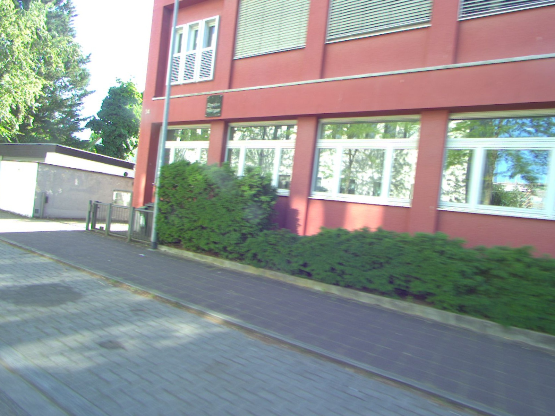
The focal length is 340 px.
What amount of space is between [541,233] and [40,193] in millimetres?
14873

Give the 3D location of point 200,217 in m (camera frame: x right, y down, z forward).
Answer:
(-1.73, 0.20, 7.80)

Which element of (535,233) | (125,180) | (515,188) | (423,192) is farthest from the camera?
(125,180)

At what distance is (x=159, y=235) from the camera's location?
8.74 metres

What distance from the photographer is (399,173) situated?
12615 mm

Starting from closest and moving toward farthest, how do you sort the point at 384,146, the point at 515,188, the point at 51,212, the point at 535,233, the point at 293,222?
the point at 535,233 → the point at 384,146 → the point at 293,222 → the point at 515,188 → the point at 51,212

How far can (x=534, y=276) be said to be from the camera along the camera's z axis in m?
4.54

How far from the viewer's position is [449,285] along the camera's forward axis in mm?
5026

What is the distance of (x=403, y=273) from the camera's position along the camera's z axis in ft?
17.7

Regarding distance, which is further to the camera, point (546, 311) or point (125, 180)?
point (125, 180)

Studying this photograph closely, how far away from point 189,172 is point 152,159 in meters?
4.37

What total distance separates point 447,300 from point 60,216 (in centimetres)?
1360

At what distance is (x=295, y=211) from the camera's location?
28.1ft

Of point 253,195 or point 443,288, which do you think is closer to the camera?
point 443,288

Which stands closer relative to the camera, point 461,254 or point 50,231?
point 461,254

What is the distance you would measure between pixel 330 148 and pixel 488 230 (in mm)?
3848

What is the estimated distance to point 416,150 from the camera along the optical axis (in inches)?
285

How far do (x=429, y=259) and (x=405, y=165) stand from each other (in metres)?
8.44

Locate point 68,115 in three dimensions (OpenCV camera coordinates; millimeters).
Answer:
(-14378, -6124, 24497)

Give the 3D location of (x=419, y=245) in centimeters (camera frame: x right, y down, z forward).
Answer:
(235, 60, 552)

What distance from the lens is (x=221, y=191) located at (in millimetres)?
7532

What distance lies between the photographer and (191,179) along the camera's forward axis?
26.2 feet

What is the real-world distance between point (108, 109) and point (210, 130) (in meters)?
22.0
